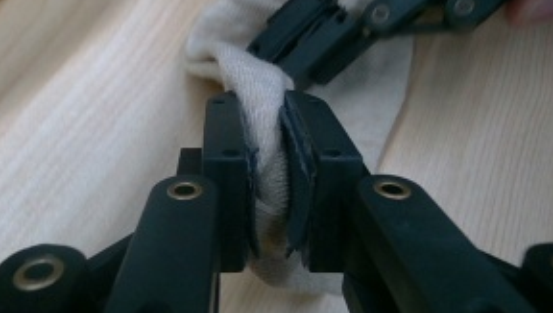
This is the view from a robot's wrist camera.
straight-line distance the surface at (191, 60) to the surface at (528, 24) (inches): 4
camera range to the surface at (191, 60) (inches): 6
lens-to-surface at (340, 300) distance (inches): 5
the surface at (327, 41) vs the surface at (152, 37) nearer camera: surface at (327, 41)
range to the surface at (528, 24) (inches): 5
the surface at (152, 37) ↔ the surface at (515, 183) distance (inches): 6
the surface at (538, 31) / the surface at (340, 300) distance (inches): 7
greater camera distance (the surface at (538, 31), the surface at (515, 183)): surface at (538, 31)
